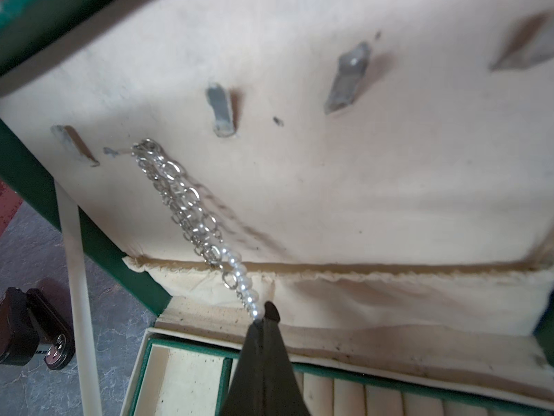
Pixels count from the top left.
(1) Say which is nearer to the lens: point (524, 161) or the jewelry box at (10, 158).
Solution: Point (524, 161)
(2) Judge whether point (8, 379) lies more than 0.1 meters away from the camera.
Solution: Yep
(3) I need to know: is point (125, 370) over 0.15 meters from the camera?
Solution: Yep
